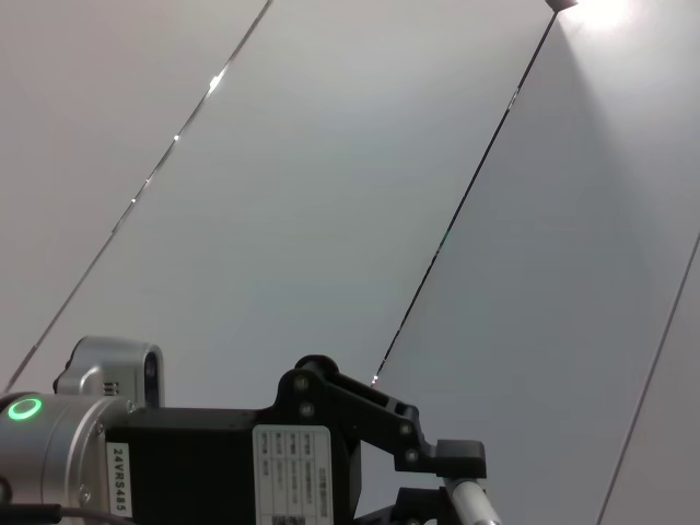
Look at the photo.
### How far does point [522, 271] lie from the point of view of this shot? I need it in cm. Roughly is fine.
83 cm

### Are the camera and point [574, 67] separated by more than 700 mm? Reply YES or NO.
YES

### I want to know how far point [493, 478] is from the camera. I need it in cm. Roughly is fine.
69 cm

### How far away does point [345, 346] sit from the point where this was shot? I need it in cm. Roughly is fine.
91 cm

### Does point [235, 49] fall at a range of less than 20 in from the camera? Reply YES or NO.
NO

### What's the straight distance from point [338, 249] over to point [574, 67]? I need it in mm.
455 mm

